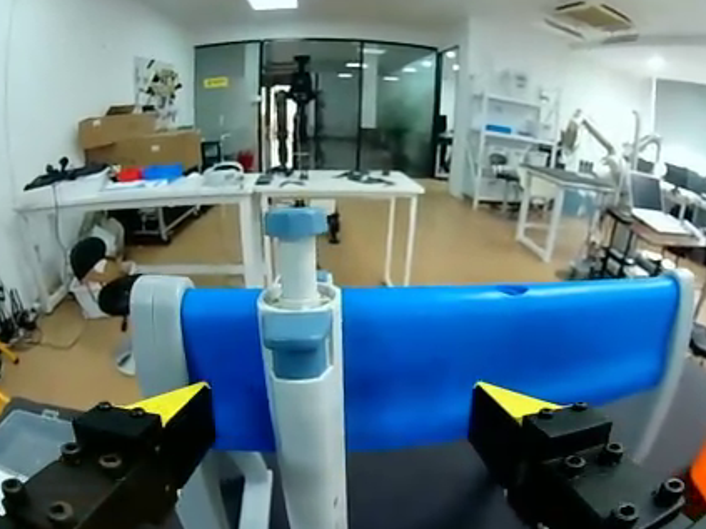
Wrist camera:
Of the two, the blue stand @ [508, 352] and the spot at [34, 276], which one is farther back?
The spot at [34, 276].
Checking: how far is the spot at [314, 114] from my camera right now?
About 285 centimetres.
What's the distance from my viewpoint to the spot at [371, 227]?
About 337 centimetres.
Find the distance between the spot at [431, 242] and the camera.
About 309 centimetres.
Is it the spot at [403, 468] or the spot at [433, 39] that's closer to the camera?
The spot at [403, 468].
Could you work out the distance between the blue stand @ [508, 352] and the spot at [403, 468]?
About 26 centimetres.
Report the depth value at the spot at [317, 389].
About 9 centimetres.
